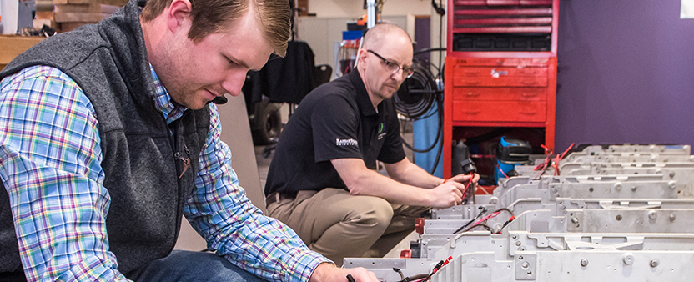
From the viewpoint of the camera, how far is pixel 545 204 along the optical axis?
2057mm

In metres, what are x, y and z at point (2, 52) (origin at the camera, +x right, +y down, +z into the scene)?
(-1.31, -0.34, 2.80)

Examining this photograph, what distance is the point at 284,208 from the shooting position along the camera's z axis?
253cm

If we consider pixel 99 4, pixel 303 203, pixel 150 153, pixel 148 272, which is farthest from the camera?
pixel 99 4

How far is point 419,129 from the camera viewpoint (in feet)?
17.4

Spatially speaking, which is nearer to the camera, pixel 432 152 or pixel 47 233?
pixel 47 233

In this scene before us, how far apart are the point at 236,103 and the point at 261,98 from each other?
2.54m

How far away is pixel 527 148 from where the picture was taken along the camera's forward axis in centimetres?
423

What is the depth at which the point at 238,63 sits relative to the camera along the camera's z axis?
114 centimetres

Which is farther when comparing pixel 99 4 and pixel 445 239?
pixel 99 4

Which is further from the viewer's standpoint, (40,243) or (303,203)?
(303,203)

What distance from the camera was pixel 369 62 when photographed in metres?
2.53

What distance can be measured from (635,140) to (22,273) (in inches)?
176

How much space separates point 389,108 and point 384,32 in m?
0.41

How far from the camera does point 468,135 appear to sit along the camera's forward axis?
4.75 m

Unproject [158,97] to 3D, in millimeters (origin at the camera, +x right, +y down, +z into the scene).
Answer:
(-300, -70, 1159)

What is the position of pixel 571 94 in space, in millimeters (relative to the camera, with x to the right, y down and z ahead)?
(1588, -326, 4891)

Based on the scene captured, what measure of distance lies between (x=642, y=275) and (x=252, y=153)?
1.86m

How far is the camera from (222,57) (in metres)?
1.12

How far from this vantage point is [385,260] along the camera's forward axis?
1545mm

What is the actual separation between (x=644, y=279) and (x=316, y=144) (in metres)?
1.30

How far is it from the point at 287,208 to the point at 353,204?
0.27 m

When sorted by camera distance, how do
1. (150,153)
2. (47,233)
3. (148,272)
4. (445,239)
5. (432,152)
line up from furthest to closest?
(432,152), (445,239), (148,272), (150,153), (47,233)
